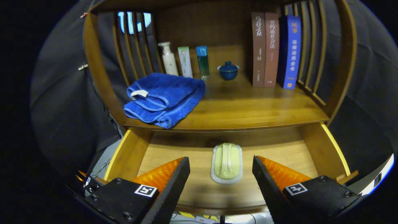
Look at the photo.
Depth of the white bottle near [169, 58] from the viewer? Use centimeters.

42.1 cm.

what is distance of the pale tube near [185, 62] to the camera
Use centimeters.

42.3 cm.

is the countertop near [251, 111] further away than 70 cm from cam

Nope.

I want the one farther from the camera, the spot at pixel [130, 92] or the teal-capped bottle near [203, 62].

The teal-capped bottle near [203, 62].

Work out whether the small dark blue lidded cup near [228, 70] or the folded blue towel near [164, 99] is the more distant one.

The small dark blue lidded cup.

